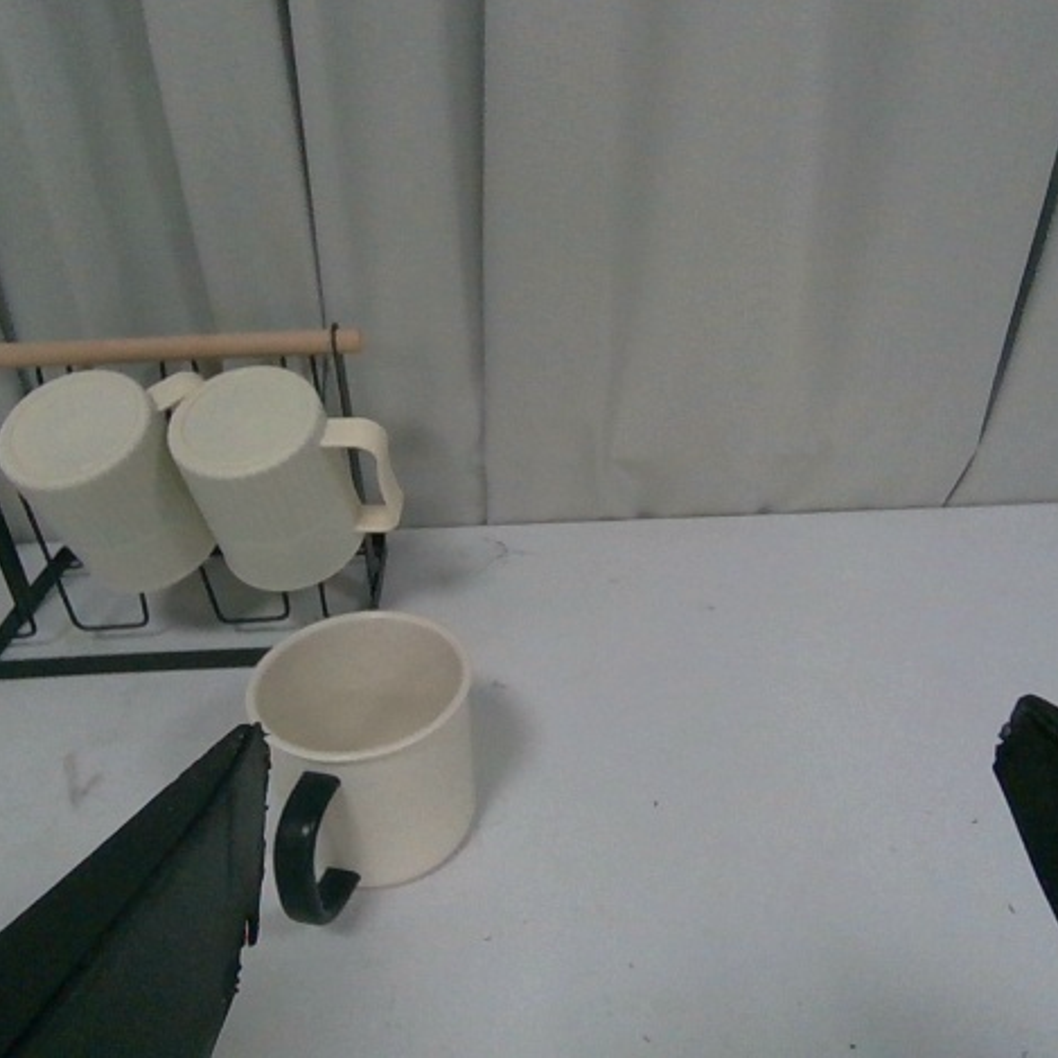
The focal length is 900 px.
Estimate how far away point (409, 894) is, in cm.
38.8
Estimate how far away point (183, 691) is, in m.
0.503
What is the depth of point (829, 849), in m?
0.400
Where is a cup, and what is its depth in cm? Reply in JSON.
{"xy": [359, 698], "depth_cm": 44.3}
